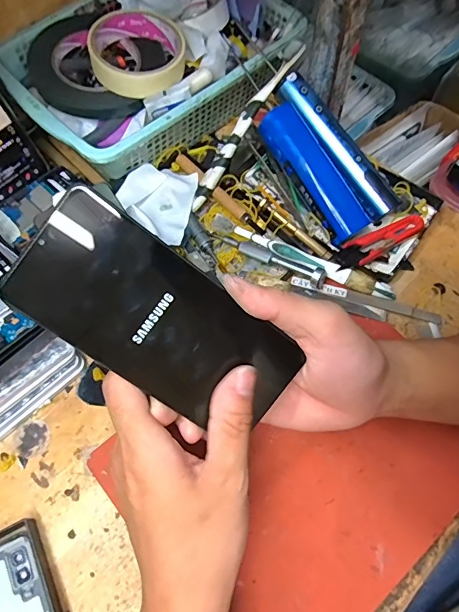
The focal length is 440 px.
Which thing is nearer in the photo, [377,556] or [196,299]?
[196,299]

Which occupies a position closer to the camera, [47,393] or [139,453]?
[139,453]

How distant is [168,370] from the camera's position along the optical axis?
24.9 cm

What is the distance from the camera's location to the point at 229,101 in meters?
0.44

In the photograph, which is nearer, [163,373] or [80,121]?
[163,373]

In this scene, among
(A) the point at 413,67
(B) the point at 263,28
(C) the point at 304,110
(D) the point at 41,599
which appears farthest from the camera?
(A) the point at 413,67

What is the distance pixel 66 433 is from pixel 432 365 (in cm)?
27.1

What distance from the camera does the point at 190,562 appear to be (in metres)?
0.21

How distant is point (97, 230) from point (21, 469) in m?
0.21

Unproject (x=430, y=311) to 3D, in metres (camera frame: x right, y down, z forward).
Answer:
(0.172, 0.005, 0.373)

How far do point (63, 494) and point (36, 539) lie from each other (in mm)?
32

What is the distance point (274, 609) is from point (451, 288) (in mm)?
288

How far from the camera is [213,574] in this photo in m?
0.22

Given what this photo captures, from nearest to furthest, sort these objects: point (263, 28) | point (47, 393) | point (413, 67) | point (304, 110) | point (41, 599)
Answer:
point (41, 599)
point (47, 393)
point (304, 110)
point (263, 28)
point (413, 67)

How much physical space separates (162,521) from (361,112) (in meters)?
0.58

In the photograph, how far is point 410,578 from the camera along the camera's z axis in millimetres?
290

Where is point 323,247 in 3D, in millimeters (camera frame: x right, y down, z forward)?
(84, -53, 393)

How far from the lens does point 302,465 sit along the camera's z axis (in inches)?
12.55

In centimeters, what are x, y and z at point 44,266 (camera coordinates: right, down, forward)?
(-9.4, -2.0, 22.3)

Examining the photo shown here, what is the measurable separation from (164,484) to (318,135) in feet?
1.04

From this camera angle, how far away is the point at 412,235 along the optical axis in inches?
15.67

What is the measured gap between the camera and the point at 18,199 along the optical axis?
1.290 feet

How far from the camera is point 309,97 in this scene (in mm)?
397
